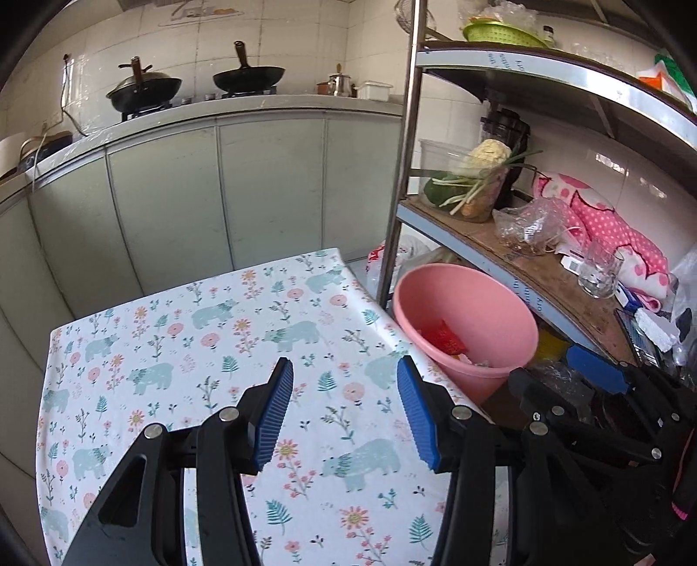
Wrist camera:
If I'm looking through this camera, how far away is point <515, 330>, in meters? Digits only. 0.369
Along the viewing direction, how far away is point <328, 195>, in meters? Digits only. 1.044
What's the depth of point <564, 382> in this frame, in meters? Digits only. 0.463
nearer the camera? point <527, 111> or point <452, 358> point <452, 358>
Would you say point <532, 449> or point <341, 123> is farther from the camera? point <341, 123>
